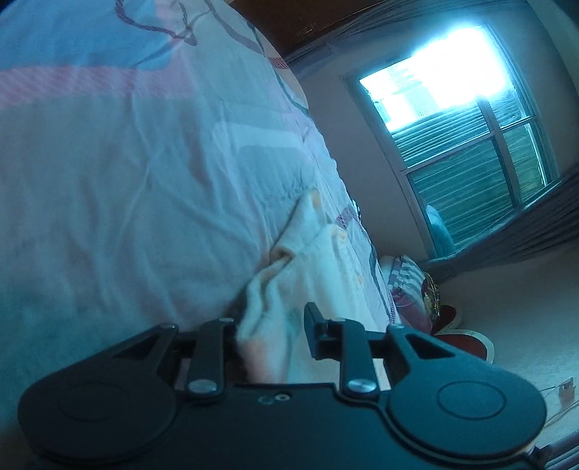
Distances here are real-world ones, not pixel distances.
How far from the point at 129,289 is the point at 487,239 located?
7.486ft

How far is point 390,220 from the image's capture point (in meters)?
1.98

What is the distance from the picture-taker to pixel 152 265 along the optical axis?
105 millimetres

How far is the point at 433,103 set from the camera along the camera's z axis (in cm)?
173.9

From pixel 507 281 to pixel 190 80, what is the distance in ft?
8.49

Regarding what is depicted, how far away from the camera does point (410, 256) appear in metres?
2.01

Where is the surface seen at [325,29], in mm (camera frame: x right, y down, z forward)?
(326, -1651, 1543)

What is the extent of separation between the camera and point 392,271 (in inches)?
67.69

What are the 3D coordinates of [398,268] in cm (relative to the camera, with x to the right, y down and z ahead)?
(79.9, 15.6, 174.8)

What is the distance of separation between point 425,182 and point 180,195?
2252mm

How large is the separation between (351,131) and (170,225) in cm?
199.0

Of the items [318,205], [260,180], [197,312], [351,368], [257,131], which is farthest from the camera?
[318,205]

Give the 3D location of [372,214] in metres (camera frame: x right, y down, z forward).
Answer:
(0.693, -0.243, 2.007)

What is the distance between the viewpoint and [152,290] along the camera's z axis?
0.10 m

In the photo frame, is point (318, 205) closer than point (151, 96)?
No

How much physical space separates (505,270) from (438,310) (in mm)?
879

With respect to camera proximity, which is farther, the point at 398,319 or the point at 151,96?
the point at 398,319

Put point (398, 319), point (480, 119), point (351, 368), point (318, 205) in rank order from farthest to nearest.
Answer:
point (480, 119) > point (398, 319) > point (318, 205) > point (351, 368)

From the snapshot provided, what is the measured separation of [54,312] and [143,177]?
0.248ft

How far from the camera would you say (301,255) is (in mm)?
210

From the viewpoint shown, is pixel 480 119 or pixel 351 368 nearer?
pixel 351 368

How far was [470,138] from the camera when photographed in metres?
1.66

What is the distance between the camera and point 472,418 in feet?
0.13
